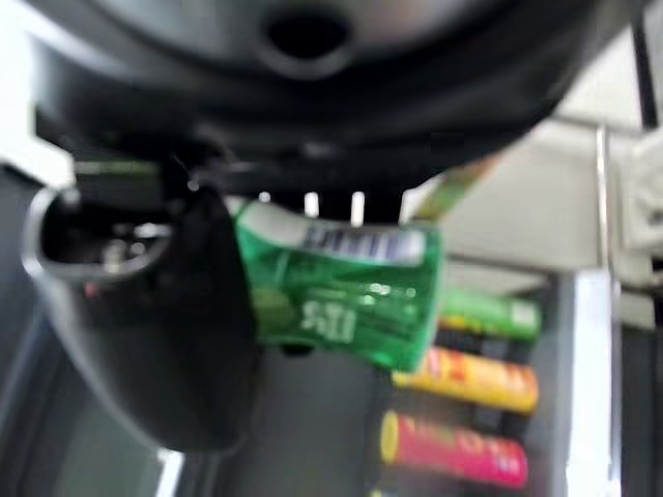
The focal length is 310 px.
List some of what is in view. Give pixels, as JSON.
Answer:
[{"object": "green can", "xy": [342, 300]}]

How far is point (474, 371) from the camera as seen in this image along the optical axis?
44.2 cm

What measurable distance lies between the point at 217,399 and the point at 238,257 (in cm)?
3.5

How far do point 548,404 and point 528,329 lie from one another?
3.97 inches

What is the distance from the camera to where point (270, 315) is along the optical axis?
0.090 meters

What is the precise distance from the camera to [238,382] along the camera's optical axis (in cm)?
8.4

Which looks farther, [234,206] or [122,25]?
[234,206]

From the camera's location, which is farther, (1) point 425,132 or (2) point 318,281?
(2) point 318,281

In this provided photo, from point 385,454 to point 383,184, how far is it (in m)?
0.441

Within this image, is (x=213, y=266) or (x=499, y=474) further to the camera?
(x=499, y=474)

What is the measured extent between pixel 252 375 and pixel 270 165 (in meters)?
0.059

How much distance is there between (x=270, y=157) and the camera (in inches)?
2.40

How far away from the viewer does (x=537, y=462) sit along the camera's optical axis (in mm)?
414

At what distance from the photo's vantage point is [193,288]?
0.062 meters

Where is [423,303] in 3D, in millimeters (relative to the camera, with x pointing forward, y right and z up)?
(86, 26, -12)

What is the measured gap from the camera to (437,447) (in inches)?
16.26

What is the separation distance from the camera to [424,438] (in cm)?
41.4

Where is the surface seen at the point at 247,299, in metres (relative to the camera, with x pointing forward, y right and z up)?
(0.082, -0.021, -0.010)
